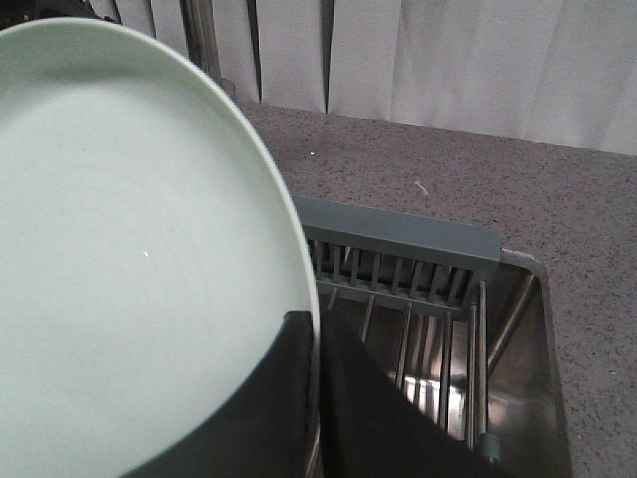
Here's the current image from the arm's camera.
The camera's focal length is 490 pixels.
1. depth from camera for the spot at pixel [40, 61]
6.6 inches
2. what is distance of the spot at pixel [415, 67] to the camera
20.3 inches
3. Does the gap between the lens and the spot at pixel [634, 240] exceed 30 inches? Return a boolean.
false
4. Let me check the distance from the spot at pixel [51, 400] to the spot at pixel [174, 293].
2.2 inches
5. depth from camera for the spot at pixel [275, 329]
5.5 inches
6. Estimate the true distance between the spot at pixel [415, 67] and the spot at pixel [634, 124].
8.7 inches
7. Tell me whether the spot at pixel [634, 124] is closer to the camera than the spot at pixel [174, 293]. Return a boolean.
false
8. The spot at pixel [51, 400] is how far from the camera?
6.4 inches
